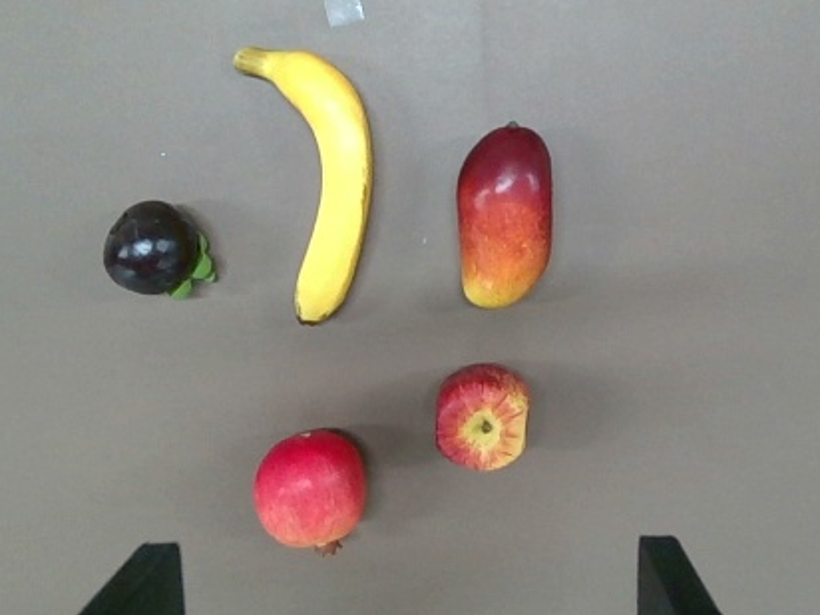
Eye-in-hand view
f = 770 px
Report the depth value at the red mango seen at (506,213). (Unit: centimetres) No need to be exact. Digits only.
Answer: 49
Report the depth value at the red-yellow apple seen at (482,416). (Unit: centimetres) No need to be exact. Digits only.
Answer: 51
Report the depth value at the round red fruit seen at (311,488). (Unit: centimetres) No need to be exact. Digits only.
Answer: 51
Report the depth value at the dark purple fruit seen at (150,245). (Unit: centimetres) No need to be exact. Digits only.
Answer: 49
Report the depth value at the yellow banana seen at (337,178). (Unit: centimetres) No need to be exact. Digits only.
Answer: 50
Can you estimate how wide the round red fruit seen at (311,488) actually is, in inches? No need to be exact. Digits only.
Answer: 3
